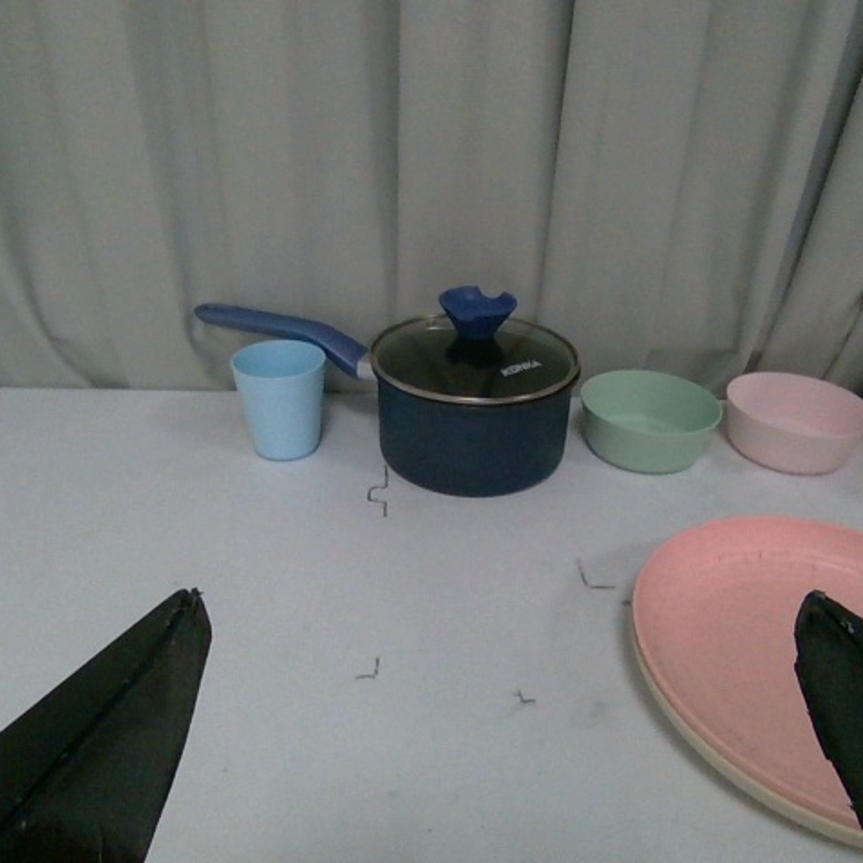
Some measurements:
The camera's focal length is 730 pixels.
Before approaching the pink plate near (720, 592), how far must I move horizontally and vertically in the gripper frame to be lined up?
right by 183 mm and down by 242 mm
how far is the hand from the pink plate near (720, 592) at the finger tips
408 mm
